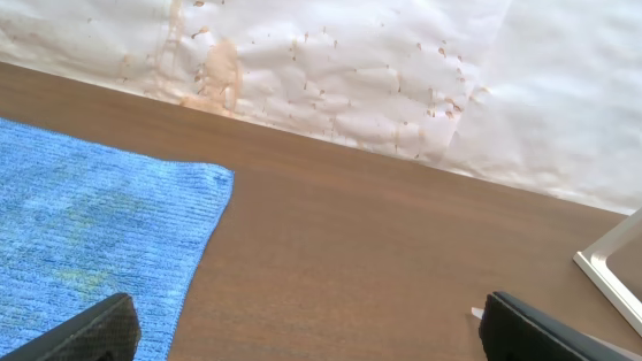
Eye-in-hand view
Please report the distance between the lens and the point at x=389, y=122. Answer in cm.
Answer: It's 62.7 cm away.
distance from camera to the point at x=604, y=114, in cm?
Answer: Estimated at 63.5 cm.
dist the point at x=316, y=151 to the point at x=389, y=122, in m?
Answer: I'd say 0.134 m.
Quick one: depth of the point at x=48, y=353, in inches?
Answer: I'd say 2.6 in.
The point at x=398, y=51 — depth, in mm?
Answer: Its depth is about 576 mm.
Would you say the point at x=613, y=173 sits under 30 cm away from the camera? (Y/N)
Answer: N
